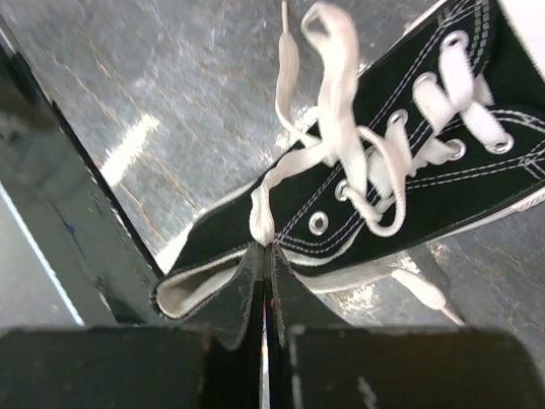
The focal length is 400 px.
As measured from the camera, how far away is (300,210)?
17.6 cm

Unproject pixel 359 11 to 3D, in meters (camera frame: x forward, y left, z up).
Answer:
(0.198, -0.044, 0.097)

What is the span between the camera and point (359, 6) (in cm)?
19.7

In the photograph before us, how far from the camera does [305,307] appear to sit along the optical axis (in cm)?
8.8

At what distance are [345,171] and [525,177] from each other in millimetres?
69

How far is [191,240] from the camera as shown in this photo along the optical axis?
0.756 feet

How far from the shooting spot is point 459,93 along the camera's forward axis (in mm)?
139

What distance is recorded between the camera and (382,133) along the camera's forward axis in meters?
0.159

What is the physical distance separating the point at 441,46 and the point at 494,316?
0.437ft

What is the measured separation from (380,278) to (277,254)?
0.104 metres

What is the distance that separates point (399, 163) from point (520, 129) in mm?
45

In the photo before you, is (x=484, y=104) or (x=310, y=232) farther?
(x=310, y=232)

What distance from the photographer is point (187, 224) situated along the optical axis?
28.6cm

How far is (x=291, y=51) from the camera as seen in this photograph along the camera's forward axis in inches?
8.60

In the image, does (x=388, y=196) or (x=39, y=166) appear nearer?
(x=388, y=196)

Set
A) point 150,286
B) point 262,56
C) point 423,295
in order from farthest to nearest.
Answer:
point 150,286 → point 262,56 → point 423,295

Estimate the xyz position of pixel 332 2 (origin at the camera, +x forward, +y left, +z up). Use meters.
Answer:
(0.203, -0.031, 0.105)
